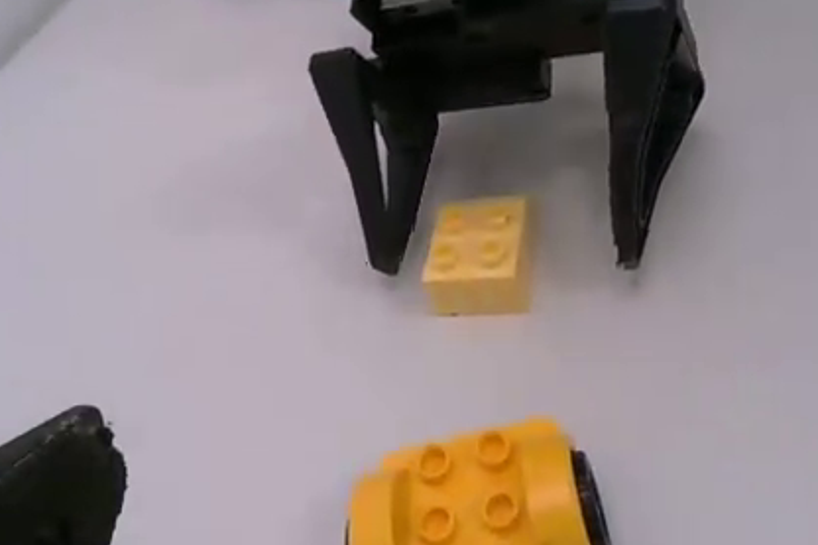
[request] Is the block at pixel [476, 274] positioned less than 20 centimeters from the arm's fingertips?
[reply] Yes.
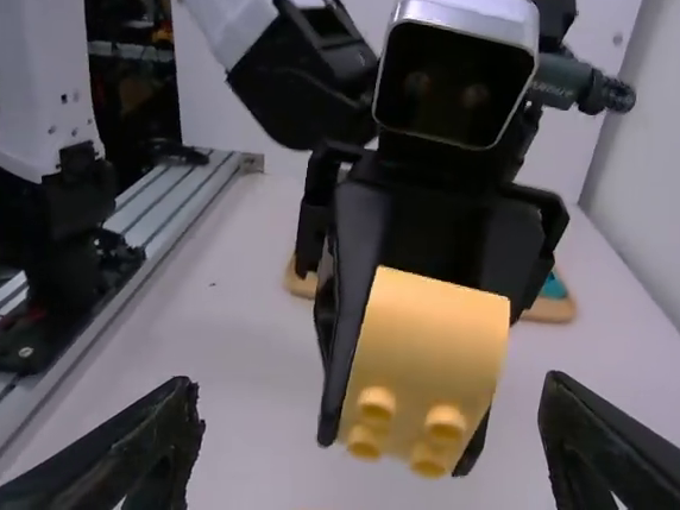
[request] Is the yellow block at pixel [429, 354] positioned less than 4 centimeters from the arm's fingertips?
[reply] Yes.
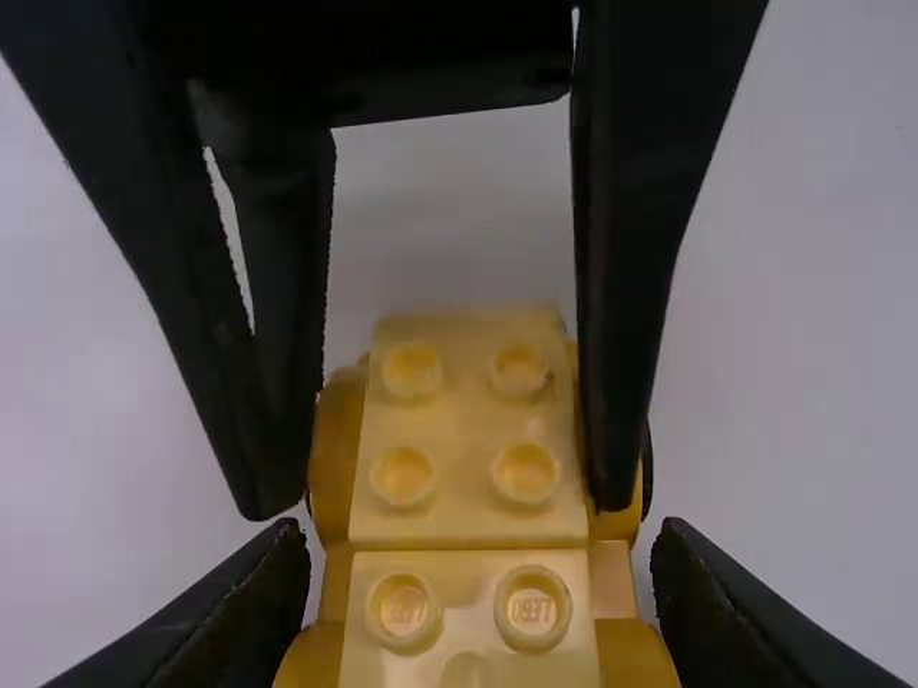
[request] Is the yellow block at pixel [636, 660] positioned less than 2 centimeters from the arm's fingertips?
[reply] No.
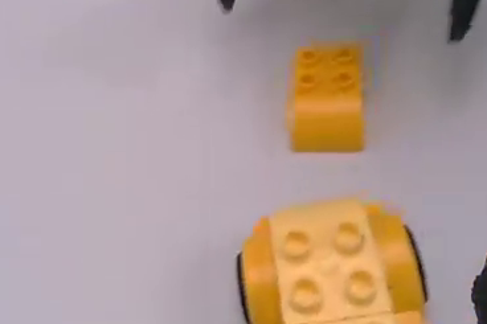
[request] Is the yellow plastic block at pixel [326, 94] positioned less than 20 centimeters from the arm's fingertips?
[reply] Yes.
